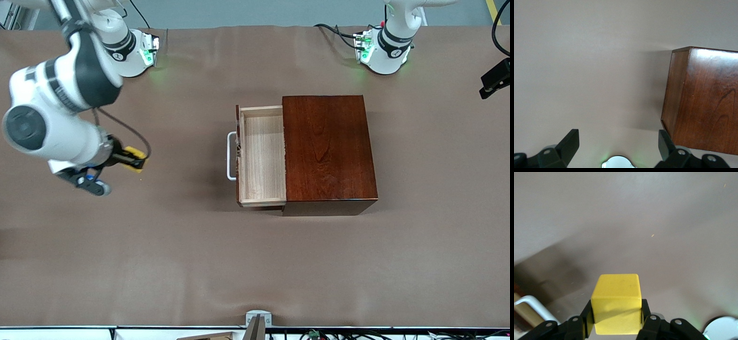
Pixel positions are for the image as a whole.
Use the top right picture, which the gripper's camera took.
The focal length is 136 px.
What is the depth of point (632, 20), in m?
0.600
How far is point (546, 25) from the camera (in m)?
0.627
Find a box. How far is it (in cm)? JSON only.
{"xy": [703, 101], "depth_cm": 43.6}
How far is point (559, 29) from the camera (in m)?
0.627
